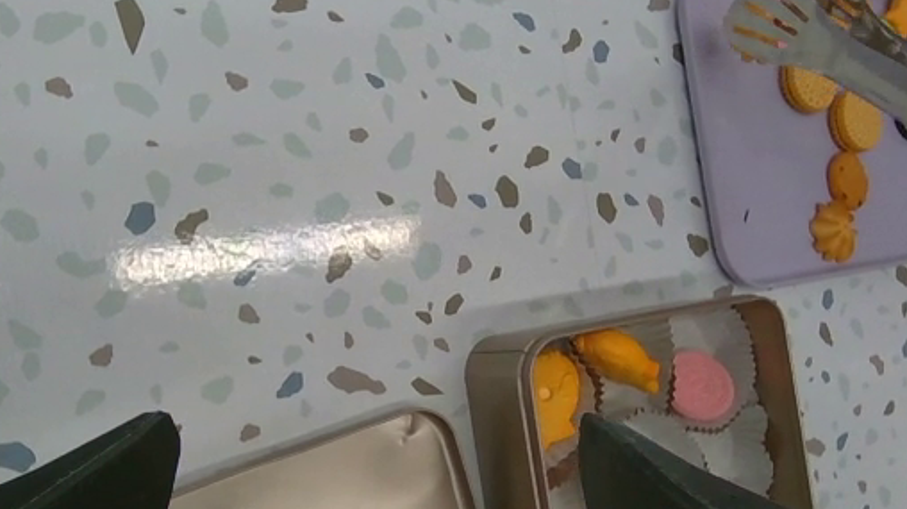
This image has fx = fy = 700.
To get the lilac tray at pixel [765, 154] out of the picture by the longest sideways route, do I slide it left or right?
Answer:
left
If someone looks at a mirrored copy of this photo, which side, right or left, should they search for the pink cookie?
Answer:
left
